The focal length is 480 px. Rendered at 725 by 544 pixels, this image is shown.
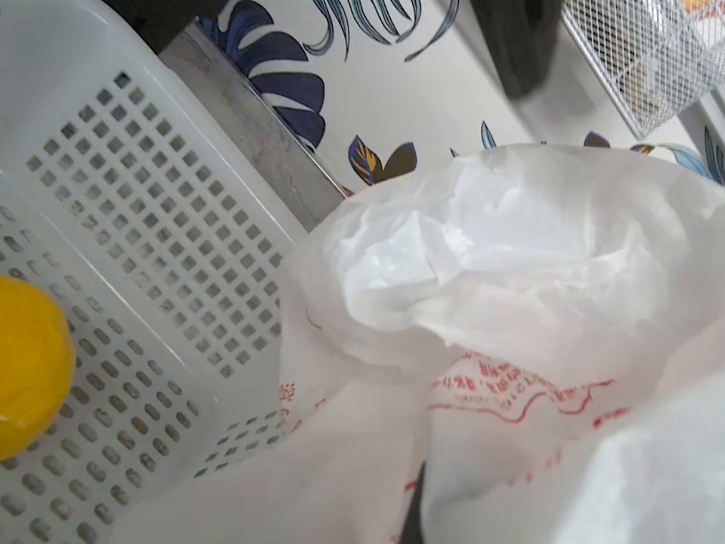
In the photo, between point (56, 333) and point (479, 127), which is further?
point (479, 127)

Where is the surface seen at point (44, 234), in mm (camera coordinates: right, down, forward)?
(-180, -23, 319)

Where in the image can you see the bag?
(604, 386)

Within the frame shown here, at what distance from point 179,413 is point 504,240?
0.254 m

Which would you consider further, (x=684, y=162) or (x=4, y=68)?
(x=684, y=162)

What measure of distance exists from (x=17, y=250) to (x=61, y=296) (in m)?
0.033

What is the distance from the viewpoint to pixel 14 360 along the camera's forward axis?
217mm

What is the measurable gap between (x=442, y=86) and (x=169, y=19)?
0.928 feet

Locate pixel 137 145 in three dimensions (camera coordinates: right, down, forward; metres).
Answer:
(-0.131, -0.073, 0.314)

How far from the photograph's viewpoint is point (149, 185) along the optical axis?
325 millimetres

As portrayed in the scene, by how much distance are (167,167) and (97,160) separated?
0.146 feet

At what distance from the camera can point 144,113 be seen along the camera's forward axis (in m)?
0.308

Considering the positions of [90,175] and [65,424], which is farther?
[90,175]

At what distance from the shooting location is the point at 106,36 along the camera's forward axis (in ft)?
0.933

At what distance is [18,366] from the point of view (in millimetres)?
218

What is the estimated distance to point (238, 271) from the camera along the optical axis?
0.338 m

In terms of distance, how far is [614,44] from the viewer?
35.5cm

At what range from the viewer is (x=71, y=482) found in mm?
272
